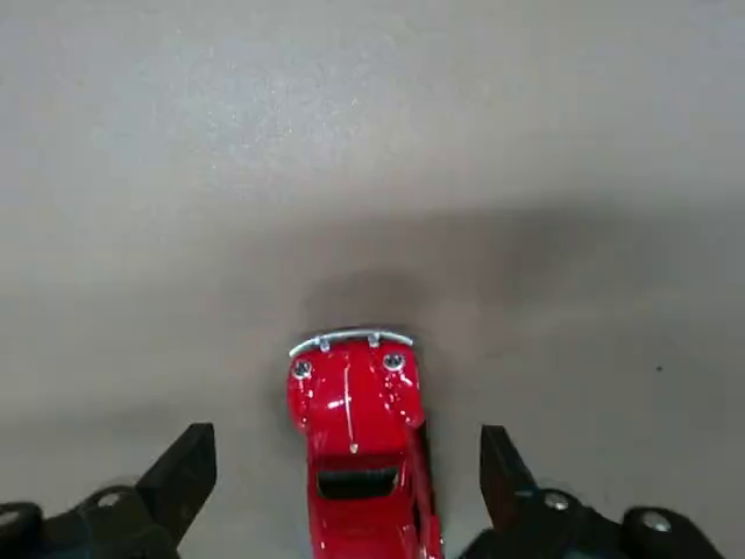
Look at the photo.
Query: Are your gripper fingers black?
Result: Yes, both of the gripper fingers in view are black.
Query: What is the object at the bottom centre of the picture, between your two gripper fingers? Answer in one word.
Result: Car
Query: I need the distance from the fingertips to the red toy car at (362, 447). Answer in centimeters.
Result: ~1.3 centimetres
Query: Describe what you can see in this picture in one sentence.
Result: A shiny red toy car with a silver front bumper sits on a plain greyish surface between two black gripper fingers.
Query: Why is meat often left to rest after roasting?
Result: Resting lets the juices settle back through the meat, so less runs out when it is carved.
